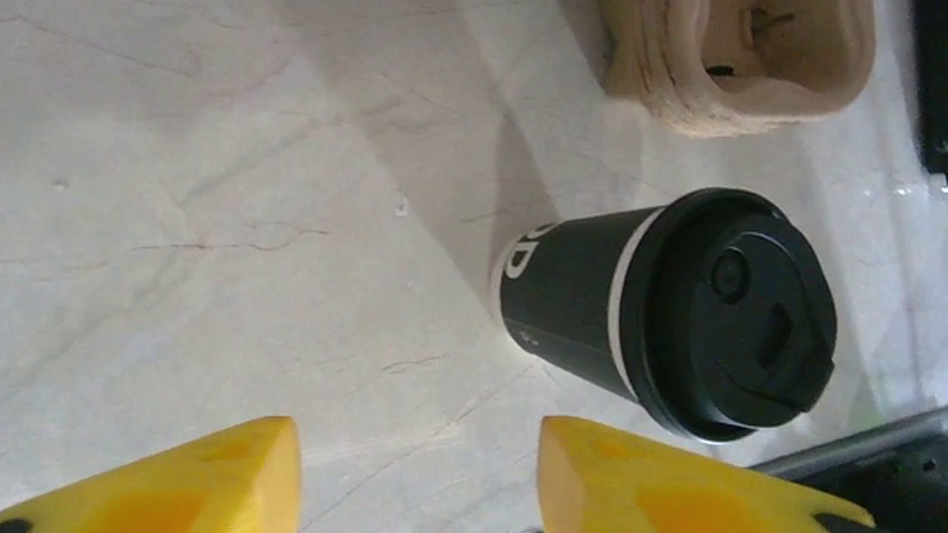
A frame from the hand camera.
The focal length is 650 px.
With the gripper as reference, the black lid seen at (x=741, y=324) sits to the right.
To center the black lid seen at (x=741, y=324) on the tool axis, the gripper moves 4.2 inches to the right and 2.1 inches down.
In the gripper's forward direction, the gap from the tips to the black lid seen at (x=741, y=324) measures 4.1 inches.
